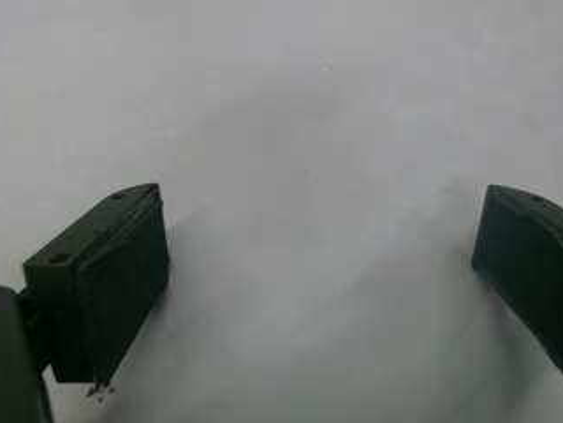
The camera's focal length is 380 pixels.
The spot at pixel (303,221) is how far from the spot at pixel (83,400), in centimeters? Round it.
It's about 7 cm.

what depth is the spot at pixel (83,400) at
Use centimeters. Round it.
Its depth is about 8 cm.

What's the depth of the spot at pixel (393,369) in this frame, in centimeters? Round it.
I'd say 9 cm.

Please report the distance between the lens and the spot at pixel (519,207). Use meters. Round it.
That's 0.07 m.

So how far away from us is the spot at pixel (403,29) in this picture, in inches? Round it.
Maybe 5 in.

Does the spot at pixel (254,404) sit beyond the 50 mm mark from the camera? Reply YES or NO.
YES

